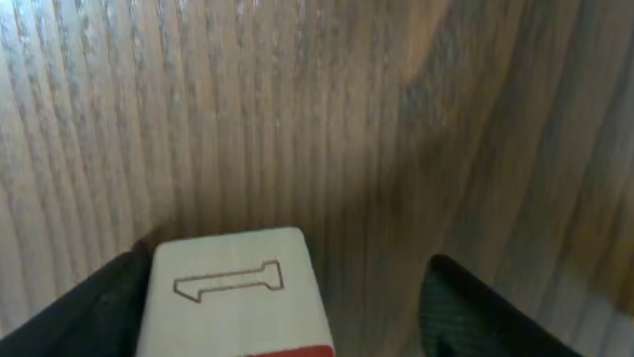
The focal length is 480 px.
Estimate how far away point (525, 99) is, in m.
0.094
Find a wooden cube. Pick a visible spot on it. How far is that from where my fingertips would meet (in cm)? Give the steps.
Where the fingertips would meet: at (276, 279), depth ≈ 9.5 cm
Wooden cube: at (236, 316), depth ≈ 7.6 cm
Ahead = object depth − fingertip depth = 7.6 − 9.5 = -1.9 cm
Right of the fingertips ≈ -0.6 cm
Down from the fingertips ≈ -0.1 cm
Straight-line distance = √(ahead² + right² + down²) = √((-1.9)² + (-0.6)² + (-0.1)²) = 2.0 cm
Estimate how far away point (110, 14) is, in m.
0.079
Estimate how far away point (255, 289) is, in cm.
8.1
